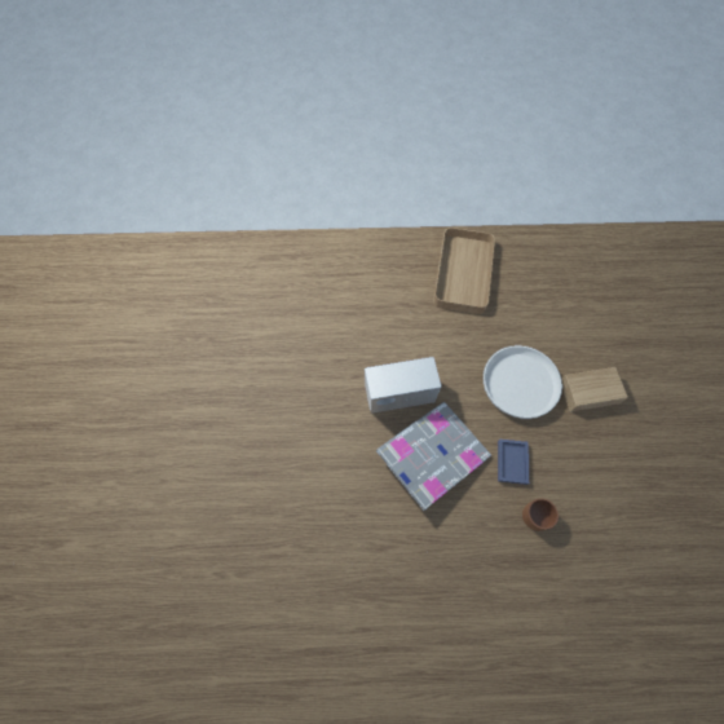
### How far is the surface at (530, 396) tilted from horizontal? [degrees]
0

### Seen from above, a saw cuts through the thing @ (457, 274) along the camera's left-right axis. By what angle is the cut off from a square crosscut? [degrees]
11

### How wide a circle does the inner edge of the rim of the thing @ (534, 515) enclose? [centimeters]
4.4

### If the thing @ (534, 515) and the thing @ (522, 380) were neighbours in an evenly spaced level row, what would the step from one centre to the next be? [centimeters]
23.7

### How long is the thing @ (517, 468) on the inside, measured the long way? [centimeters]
6.3

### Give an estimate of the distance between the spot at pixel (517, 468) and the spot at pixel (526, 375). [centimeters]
17.9

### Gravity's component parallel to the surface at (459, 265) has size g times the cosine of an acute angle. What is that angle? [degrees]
90

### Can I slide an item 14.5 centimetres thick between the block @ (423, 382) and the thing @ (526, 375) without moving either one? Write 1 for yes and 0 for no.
0

